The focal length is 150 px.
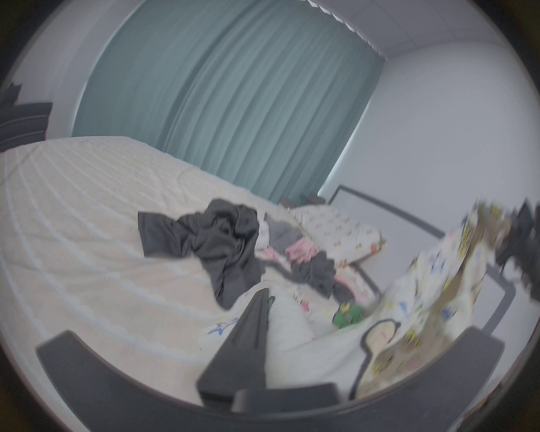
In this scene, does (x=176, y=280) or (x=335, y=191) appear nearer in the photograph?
(x=176, y=280)

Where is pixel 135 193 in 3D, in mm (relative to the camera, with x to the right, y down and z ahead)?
(-441, -73, 375)

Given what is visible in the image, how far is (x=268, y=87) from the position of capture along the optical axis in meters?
1.11

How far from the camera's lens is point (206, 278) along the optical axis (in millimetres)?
280

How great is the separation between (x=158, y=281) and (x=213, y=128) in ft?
4.59

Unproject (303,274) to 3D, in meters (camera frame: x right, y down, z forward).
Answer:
(0.117, 0.196, 0.462)

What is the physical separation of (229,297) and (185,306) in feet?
0.26

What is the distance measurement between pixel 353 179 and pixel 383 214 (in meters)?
0.51

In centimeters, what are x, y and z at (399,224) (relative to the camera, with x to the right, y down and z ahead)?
(74.8, 5.2, 66.2)

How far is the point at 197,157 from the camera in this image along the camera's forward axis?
127.5 centimetres

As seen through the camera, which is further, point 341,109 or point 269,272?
point 341,109

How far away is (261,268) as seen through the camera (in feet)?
1.28

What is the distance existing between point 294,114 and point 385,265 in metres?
1.47

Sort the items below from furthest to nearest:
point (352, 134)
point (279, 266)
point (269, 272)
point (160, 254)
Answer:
point (352, 134) → point (279, 266) → point (269, 272) → point (160, 254)

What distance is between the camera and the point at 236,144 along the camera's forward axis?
1.30 metres

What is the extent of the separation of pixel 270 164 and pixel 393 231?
1199mm

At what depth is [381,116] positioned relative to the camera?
1.04 m

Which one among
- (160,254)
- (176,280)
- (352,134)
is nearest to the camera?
(176,280)

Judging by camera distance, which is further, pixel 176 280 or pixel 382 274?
pixel 382 274

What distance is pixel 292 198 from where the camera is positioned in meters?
1.71

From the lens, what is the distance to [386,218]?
75.7cm

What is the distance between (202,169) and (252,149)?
1.732 ft

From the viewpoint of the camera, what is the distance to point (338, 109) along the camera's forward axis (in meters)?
1.29
